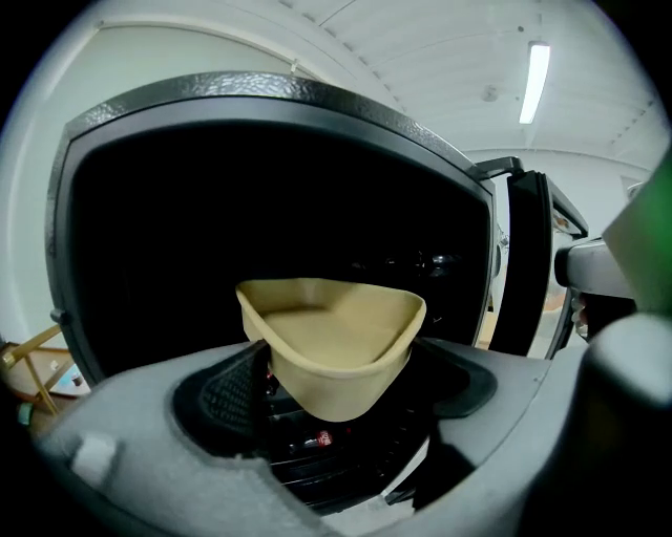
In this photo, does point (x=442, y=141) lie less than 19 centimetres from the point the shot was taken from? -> yes
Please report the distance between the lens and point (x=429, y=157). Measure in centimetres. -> About 8.6 centimetres from the camera.
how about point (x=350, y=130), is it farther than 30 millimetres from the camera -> yes
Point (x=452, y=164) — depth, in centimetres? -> Close to 9.6 centimetres.
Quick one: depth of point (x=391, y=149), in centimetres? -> Close to 7.2 centimetres.
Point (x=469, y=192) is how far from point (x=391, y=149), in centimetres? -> Roughly 10.1 centimetres in a straight line.
